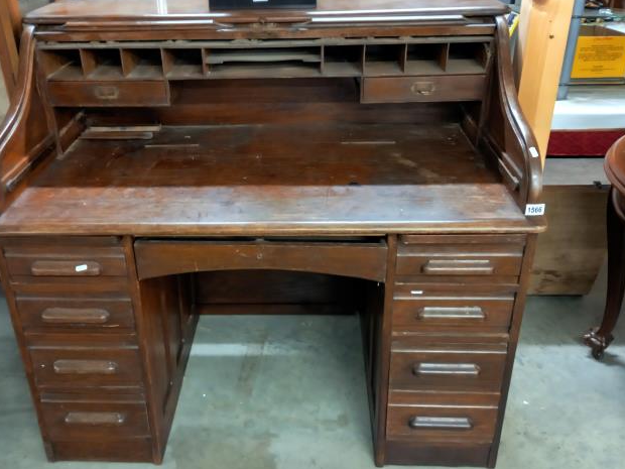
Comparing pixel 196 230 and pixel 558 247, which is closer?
pixel 196 230

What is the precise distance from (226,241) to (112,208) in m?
0.30

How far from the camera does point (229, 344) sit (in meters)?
2.29

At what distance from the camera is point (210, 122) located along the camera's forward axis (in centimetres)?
193

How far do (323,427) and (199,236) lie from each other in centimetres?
85

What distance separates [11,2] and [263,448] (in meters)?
1.55

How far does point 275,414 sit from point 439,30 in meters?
1.28

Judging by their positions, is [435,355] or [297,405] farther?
[297,405]

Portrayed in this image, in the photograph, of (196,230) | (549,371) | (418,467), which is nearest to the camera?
(196,230)

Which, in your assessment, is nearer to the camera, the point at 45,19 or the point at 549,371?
the point at 45,19

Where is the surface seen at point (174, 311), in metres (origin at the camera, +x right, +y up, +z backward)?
(-0.47, -0.26, -2.00)

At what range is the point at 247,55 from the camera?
163 centimetres

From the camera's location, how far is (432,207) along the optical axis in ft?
4.81

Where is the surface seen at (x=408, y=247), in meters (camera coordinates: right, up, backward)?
(0.23, -0.03, -1.44)

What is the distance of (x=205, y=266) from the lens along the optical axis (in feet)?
4.78

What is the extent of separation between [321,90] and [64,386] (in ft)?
3.86

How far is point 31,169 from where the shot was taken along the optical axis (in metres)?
1.58

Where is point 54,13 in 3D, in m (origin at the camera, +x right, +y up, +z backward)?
(-0.70, 0.60, -1.58)

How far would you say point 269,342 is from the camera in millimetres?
2305

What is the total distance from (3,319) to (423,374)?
174cm

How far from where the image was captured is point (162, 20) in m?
1.54

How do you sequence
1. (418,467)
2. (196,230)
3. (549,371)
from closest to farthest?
(196,230), (418,467), (549,371)

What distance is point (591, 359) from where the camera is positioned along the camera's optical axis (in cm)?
225
